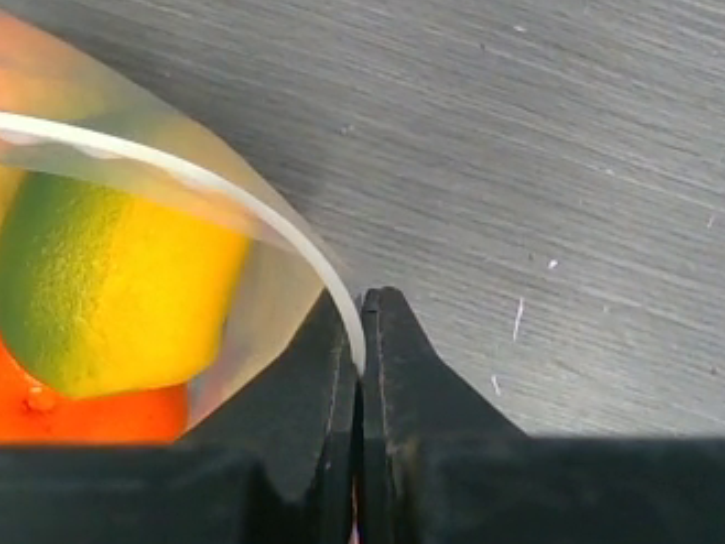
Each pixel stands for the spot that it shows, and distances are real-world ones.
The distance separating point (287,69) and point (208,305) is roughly 6 in.
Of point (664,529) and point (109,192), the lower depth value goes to point (664,529).
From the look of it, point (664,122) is 13 in from the camera.
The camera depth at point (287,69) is 13 in.
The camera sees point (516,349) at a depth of 13 in.
